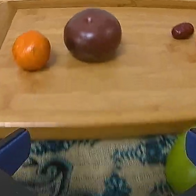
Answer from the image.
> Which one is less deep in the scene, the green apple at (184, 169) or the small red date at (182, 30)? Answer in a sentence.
That would be the green apple.
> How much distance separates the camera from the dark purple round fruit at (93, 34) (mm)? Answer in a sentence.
It's 268 mm away.
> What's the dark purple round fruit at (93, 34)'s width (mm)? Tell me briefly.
Around 63 mm across.
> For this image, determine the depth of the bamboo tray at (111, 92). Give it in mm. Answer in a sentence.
The camera is 254 mm from the bamboo tray at (111, 92).
